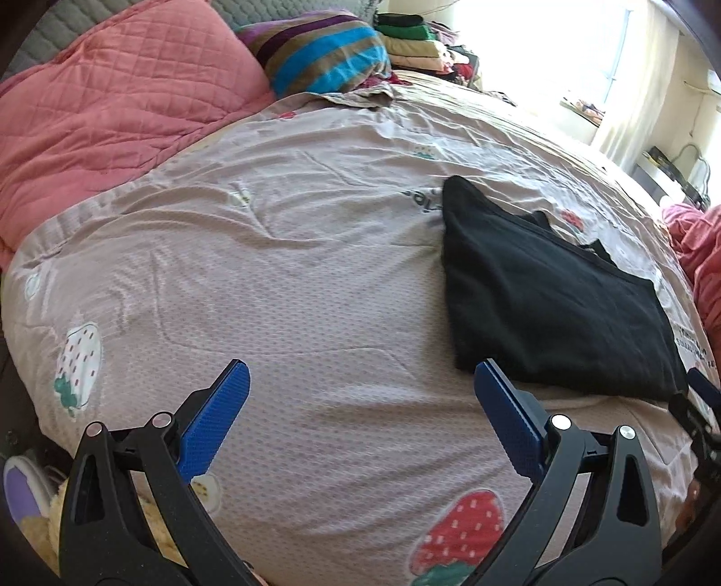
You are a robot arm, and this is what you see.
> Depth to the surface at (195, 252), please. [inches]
About 8.5 in from the camera.
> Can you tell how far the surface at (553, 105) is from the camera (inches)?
Roughly 69.2 in from the viewpoint.
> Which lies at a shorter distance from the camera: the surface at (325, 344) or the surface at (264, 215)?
the surface at (325, 344)
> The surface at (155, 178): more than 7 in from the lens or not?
Yep
